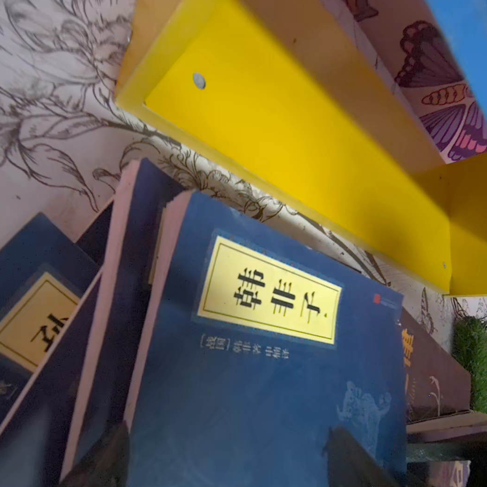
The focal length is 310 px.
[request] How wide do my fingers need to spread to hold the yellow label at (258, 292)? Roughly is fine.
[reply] 3 cm
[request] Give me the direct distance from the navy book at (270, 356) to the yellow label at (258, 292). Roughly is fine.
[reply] About 3 cm, straight-line.
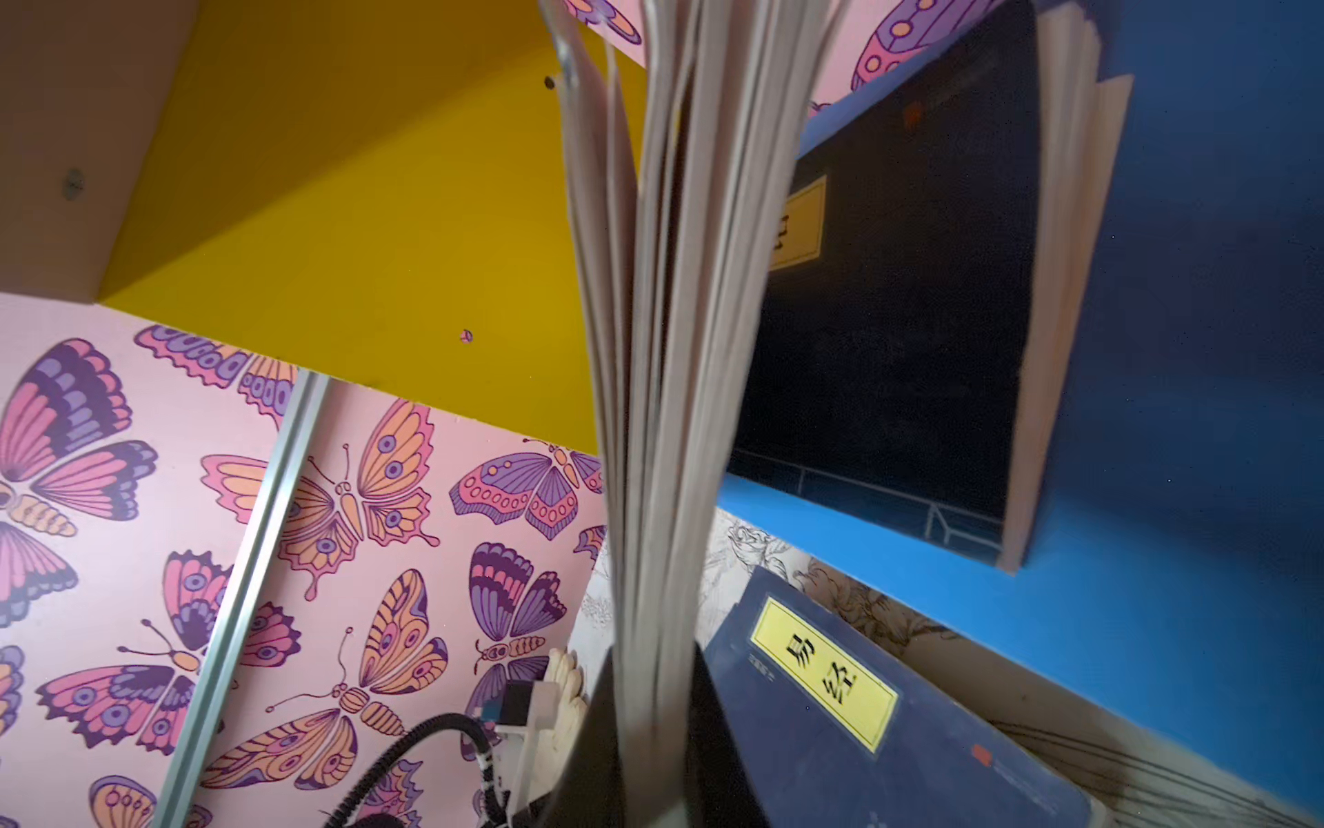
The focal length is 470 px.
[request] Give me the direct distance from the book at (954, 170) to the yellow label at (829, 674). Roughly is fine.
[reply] About 26 cm, straight-line.
